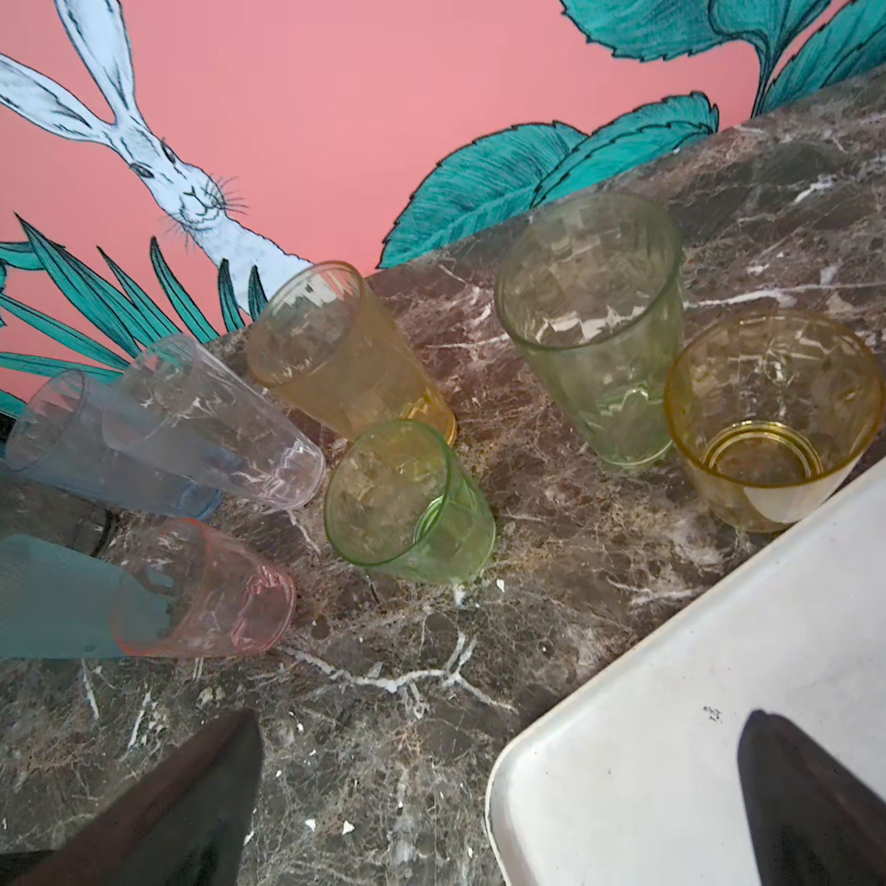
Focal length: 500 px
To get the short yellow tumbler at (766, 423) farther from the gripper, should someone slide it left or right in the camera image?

Right

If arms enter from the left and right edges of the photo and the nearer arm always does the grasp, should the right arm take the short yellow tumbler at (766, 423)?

Yes

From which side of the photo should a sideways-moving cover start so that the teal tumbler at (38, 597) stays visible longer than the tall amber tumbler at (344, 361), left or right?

Right

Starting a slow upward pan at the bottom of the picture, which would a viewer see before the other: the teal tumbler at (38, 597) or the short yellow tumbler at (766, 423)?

The teal tumbler

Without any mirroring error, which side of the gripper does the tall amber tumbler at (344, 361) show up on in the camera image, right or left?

Left

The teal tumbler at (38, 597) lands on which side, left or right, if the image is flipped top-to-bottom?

Left

